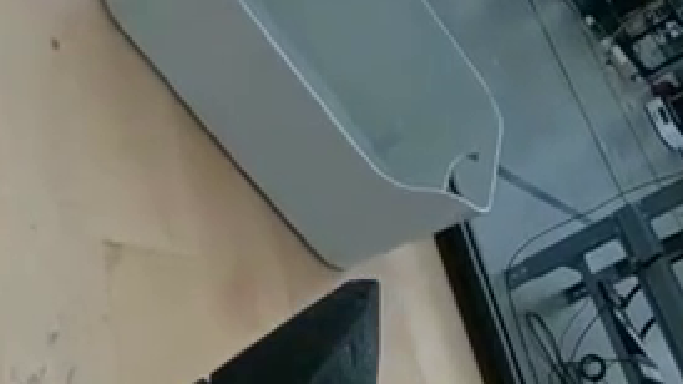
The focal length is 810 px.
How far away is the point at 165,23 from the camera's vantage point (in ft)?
1.153

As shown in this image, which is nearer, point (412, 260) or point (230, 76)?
point (230, 76)

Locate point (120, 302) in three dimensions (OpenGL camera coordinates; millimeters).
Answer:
(-75, -38, -292)

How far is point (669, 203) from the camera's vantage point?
8.434 feet

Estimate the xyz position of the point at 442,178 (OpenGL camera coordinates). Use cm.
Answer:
(5.7, 0.8, -44.4)

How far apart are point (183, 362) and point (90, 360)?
39 mm

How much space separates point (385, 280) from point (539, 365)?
2.490m

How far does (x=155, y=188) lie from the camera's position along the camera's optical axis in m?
0.333

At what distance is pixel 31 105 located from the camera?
0.995ft

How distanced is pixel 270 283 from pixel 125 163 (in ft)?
0.267

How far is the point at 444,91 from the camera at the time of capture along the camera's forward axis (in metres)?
0.472

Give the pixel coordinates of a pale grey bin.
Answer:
(327, 91)

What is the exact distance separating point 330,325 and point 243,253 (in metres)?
0.271

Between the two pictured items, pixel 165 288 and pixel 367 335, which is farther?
pixel 165 288

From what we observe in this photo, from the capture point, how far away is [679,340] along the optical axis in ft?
8.100

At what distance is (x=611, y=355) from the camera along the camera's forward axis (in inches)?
111.81

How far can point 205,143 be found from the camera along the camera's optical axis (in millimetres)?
375

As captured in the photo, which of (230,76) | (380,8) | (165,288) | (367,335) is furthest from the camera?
(380,8)
